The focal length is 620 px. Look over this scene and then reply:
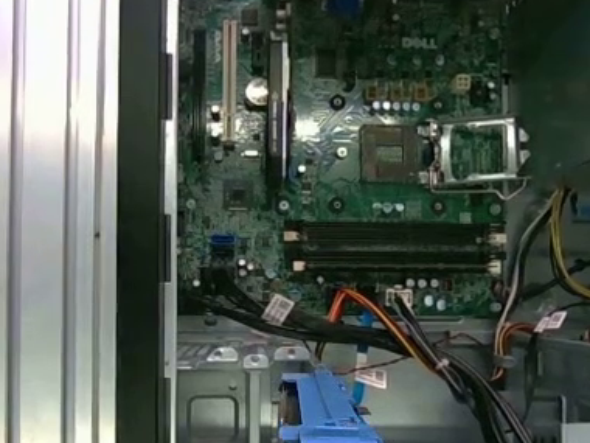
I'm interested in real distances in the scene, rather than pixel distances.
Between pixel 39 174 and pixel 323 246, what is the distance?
214mm

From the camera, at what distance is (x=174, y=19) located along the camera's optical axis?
0.303 metres

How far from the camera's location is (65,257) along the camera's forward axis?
0.448 m

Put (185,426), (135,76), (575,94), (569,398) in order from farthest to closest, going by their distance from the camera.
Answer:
(185,426)
(575,94)
(569,398)
(135,76)

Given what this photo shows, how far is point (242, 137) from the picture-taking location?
449mm

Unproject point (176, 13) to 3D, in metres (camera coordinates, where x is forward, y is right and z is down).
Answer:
(0.303, -0.056, -0.098)

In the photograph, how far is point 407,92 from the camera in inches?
18.25

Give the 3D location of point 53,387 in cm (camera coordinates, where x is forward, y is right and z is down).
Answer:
(43.6, -17.5, 12.1)

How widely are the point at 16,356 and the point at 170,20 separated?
0.276m

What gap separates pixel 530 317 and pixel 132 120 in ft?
1.062

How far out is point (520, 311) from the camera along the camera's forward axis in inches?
18.01

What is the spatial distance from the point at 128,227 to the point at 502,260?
28.0 centimetres

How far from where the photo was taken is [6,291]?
442 mm

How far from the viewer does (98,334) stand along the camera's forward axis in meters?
0.445

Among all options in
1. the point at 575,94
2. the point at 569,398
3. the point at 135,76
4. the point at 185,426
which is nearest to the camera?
the point at 135,76

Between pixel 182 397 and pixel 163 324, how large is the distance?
0.575 feet

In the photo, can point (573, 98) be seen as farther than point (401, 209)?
No

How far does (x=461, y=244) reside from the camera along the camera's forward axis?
44.7cm

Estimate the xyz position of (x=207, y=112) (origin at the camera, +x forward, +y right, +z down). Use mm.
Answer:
(447, -62, -76)

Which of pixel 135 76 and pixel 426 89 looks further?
pixel 426 89

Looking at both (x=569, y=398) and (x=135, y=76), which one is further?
(x=569, y=398)

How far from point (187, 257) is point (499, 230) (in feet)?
0.740

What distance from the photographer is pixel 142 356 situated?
27.5 centimetres
